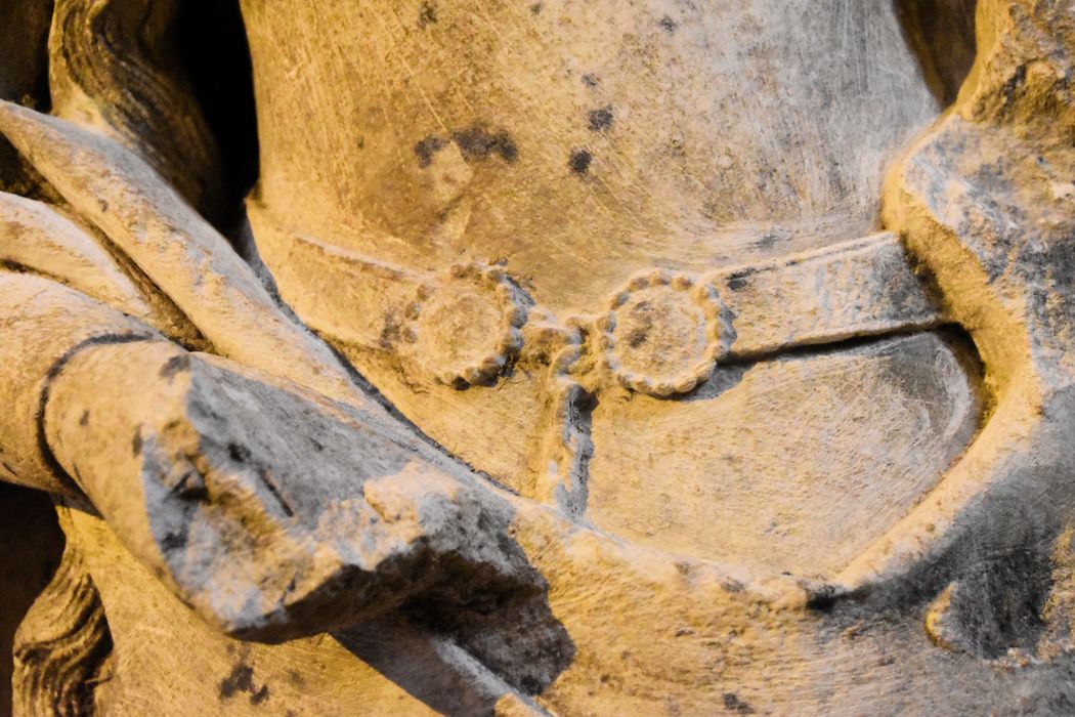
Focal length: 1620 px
The spot at pixel (428, 385) is more remote from the camera than the spot at pixel (163, 465) by 6.5 inches.
The distance from the camera to the carved rosette medallion at (663, 333) is 30.5 inches.
The actual distance between the carved rosette medallion at (663, 333) and the spot at pixel (667, 373) is close to 0.8 inches.
Measured from the camera, the spot at pixel (667, 373) is 30.3 inches away.
The estimated depth of the spot at pixel (668, 47) from the camera is 31.9 inches.
